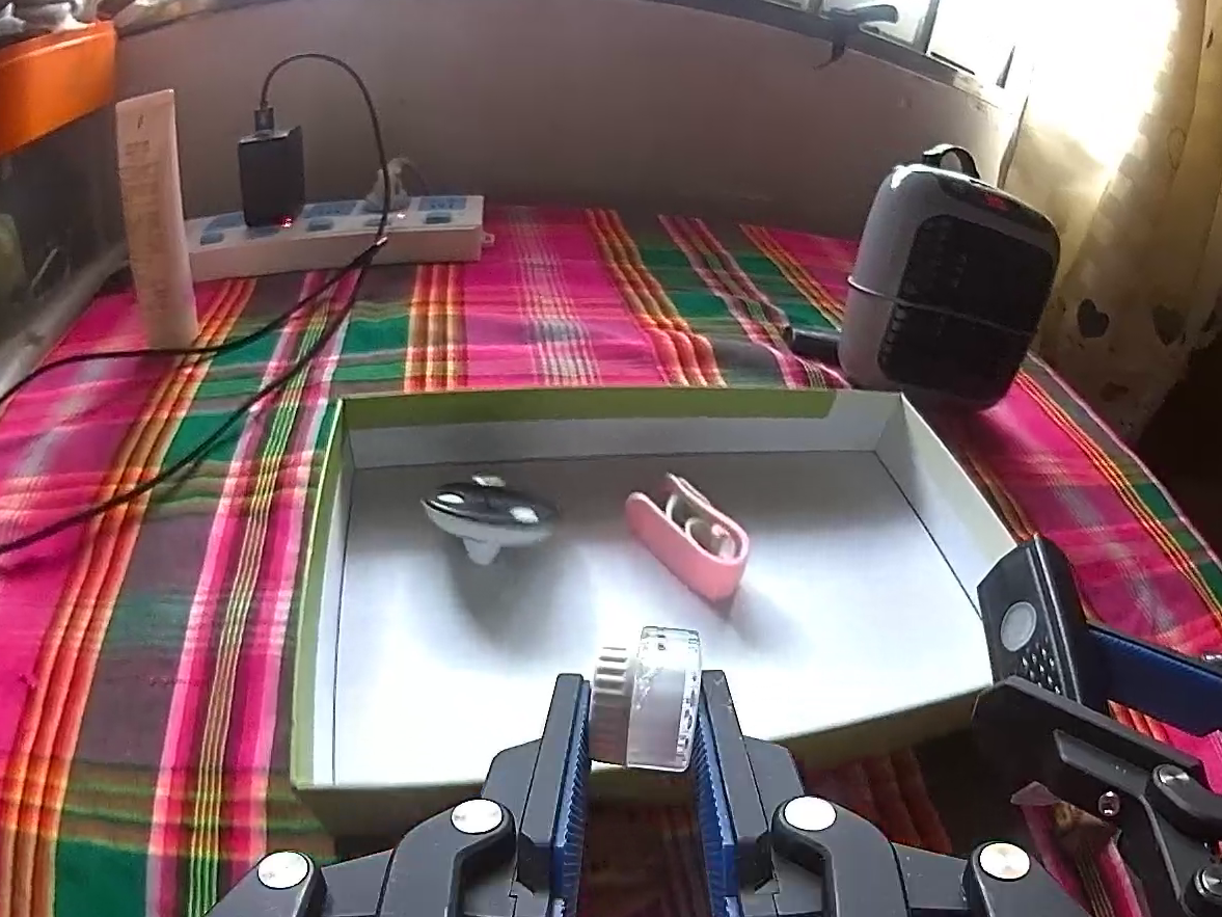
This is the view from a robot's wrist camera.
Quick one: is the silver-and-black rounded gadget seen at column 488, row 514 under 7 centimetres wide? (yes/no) yes
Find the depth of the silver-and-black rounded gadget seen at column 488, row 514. approx. 20.0 centimetres
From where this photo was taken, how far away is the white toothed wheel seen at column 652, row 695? approx. 10.7 centimetres
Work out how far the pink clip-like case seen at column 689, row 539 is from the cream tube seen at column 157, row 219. approx. 30.8 centimetres
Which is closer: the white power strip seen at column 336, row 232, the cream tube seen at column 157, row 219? the cream tube
